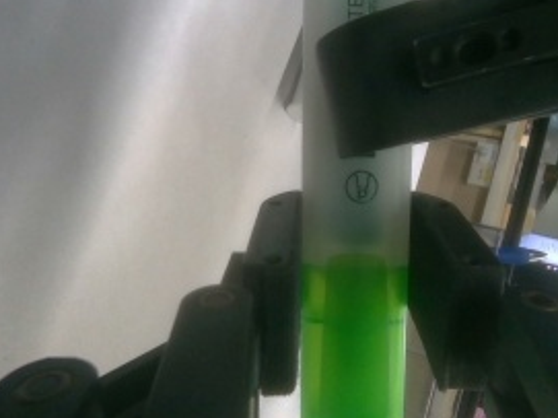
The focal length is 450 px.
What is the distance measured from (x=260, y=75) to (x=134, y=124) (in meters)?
0.066

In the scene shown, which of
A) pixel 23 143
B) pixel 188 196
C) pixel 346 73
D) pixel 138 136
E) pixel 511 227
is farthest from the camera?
pixel 511 227

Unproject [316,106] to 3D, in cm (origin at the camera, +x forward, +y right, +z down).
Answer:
(7.8, 0.7, -1.8)

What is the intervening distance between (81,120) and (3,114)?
0.019 m

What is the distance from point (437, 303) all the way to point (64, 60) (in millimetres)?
99

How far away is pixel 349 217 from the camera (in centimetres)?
7.7

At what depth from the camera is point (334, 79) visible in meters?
0.064

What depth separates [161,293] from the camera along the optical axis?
160mm

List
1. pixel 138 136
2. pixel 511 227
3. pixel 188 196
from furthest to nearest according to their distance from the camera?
1. pixel 511 227
2. pixel 188 196
3. pixel 138 136

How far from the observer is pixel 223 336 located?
2.27 inches

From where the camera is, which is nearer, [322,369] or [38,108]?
[322,369]

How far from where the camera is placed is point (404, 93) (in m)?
0.060

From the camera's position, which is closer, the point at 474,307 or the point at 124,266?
the point at 474,307

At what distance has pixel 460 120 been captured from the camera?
67 mm

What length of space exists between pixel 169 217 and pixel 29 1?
0.075 meters

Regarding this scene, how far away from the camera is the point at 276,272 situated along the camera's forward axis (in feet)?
0.222

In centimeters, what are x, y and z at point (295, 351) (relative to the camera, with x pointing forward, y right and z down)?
(7.1, 0.3, 2.2)

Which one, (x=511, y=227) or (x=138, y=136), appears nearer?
(x=138, y=136)

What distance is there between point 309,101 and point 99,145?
0.227 feet

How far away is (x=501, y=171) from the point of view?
137.7 cm

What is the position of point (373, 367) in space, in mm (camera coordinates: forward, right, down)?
(79, 17, 28)

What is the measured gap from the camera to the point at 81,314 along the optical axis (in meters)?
0.131
